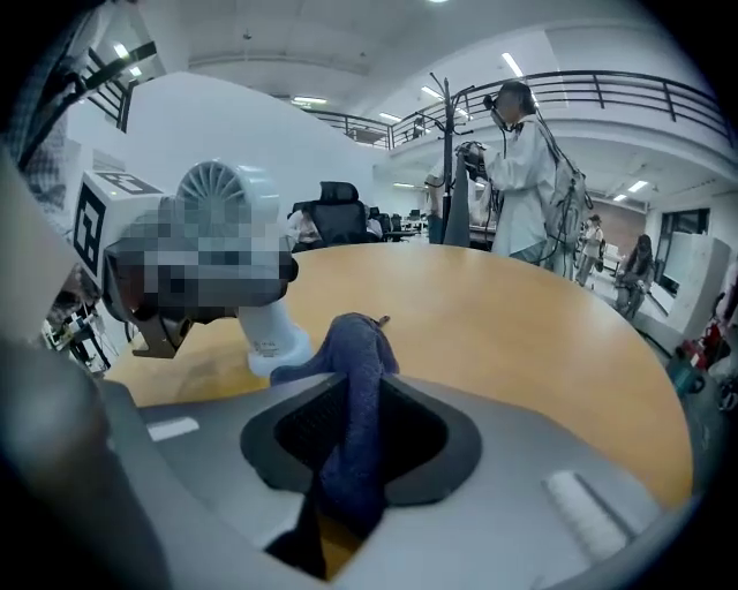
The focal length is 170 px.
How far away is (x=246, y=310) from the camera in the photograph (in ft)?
0.40

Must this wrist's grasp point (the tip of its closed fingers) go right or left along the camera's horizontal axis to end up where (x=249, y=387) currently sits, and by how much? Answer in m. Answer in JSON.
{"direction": "left", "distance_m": 0.110}

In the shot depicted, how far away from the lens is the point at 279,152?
73.18 inches

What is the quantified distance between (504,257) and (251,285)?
672mm

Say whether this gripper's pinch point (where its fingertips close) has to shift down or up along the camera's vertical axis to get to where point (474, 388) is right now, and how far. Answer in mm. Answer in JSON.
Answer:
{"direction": "down", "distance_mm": 27}

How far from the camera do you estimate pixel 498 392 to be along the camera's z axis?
0.11m

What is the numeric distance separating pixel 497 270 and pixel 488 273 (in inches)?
2.03

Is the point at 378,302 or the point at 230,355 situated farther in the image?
the point at 378,302

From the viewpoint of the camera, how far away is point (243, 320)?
0.13 m

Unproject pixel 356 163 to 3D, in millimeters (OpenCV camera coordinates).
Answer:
(-199, -2215, 2618)

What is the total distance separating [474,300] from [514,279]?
17.4 cm

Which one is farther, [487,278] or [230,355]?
[487,278]

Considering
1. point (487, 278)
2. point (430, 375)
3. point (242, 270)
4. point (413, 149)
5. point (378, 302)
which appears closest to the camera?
point (242, 270)

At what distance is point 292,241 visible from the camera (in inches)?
80.01

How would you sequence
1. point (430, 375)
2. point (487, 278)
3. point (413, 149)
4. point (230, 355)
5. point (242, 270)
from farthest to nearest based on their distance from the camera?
point (413, 149), point (487, 278), point (230, 355), point (430, 375), point (242, 270)

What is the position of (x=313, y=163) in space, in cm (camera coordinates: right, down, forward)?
(-82.3, -190.5, 218.9)

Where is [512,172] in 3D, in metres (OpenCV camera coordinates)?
(0.591, -0.487, 0.508)

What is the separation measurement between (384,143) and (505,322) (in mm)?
5720

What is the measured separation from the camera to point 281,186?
2032 millimetres

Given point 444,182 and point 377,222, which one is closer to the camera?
point 444,182

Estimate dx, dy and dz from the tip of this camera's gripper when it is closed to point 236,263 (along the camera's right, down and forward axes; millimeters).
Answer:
(-75, -70, -14)

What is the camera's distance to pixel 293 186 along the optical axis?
2.13 m

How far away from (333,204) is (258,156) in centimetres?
172.8

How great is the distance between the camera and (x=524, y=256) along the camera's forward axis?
2.005 ft

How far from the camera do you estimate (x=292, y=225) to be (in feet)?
6.53

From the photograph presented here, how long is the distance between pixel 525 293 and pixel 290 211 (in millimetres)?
2631

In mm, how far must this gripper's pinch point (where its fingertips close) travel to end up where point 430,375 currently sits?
71
